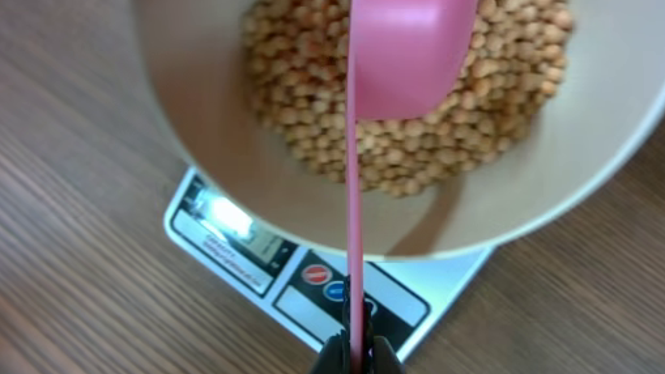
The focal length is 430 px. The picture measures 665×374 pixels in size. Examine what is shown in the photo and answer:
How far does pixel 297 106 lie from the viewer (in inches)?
7.06

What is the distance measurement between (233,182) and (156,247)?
0.141 m

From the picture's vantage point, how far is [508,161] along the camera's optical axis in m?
0.162

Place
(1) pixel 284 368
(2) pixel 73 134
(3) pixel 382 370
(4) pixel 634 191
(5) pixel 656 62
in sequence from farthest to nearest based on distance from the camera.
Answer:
(2) pixel 73 134 → (1) pixel 284 368 → (4) pixel 634 191 → (5) pixel 656 62 → (3) pixel 382 370

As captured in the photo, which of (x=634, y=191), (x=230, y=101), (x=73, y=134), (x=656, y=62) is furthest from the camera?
(x=73, y=134)

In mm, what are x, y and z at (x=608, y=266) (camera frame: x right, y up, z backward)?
(140, -40, -204)

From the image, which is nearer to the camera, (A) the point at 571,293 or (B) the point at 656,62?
(B) the point at 656,62

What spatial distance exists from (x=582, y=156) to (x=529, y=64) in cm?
4.8

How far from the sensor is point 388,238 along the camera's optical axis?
145 millimetres

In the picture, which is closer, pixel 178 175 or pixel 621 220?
pixel 621 220

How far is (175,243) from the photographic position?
256 mm

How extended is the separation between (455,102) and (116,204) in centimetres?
20.9

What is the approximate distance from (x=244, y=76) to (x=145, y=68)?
5.1 centimetres

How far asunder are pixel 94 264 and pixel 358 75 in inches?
9.26

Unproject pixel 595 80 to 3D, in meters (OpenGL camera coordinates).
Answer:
(0.091, 0.037, -0.142)

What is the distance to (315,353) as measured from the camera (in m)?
0.240

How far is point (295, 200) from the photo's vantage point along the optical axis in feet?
0.516

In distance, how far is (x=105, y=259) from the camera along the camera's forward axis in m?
0.267

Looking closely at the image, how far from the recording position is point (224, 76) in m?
0.172

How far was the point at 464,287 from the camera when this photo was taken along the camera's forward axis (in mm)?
221

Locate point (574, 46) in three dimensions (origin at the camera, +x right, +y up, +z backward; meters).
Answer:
(0.091, 0.053, -0.154)

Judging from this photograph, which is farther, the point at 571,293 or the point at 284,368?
the point at 284,368

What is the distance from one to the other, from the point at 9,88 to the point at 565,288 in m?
0.345
